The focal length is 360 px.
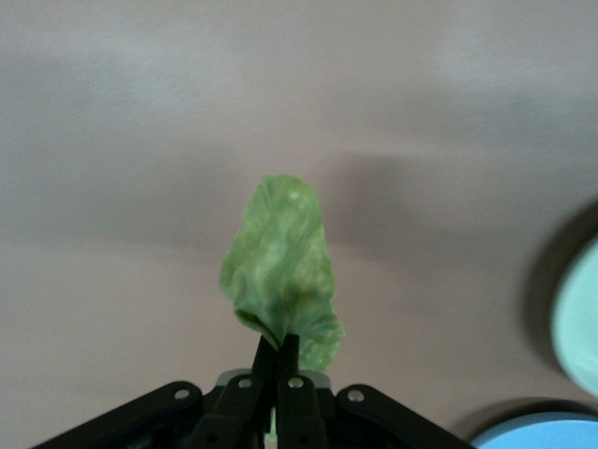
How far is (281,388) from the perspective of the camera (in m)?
0.12

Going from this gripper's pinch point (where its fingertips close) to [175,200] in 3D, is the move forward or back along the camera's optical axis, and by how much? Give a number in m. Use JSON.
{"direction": "forward", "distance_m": 0.127}

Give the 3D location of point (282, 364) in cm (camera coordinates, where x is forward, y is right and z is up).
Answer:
(13.3, -0.7, -5.0)

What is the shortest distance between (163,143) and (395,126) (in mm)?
176

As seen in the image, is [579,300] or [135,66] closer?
[135,66]

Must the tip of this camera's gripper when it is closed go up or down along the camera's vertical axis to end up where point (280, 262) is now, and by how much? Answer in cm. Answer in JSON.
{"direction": "up", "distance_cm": 4.9}

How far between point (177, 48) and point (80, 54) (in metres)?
0.07

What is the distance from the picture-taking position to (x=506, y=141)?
265 mm

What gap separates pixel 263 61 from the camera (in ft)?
0.83

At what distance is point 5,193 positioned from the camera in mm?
295

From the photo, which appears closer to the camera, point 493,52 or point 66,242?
point 493,52

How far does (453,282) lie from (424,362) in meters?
0.08

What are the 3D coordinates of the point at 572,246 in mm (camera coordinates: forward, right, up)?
(287, 217, -14)

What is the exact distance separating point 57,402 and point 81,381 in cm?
4.3

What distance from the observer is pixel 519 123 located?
0.26m

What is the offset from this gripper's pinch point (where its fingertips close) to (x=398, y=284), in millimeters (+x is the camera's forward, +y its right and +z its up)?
(143, 92, 15)

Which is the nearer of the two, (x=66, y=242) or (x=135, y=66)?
(x=135, y=66)

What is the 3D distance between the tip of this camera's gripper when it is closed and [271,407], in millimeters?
34

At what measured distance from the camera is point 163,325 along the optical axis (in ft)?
1.09

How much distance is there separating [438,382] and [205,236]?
254 millimetres

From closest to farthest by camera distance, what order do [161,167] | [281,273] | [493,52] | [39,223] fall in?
[281,273] → [493,52] → [161,167] → [39,223]

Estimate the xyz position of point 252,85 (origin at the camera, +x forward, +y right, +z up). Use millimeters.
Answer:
(260, -35, 103)

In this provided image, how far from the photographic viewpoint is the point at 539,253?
29.1cm

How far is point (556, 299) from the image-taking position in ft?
0.99

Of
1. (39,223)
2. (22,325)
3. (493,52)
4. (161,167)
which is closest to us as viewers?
(493,52)

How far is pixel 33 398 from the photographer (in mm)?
369
